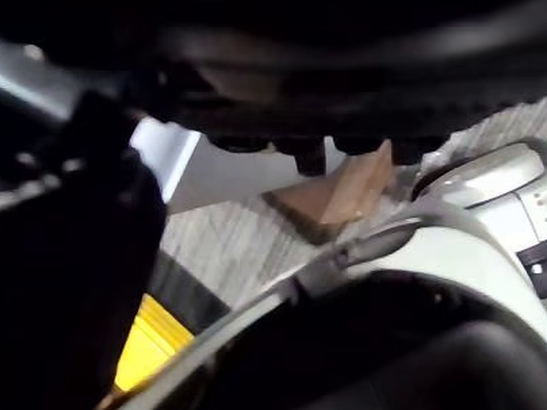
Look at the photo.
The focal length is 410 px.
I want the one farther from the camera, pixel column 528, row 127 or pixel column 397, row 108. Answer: Pixel column 528, row 127.
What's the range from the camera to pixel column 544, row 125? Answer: 53.6 centimetres.
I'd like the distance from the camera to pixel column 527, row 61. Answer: 5.7 centimetres.
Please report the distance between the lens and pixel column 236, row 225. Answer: 77.3 centimetres.
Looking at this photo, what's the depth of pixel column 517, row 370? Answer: 8.5 centimetres.
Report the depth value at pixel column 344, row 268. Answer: 14.9 centimetres.
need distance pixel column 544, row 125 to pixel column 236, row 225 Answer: 51.4 centimetres.
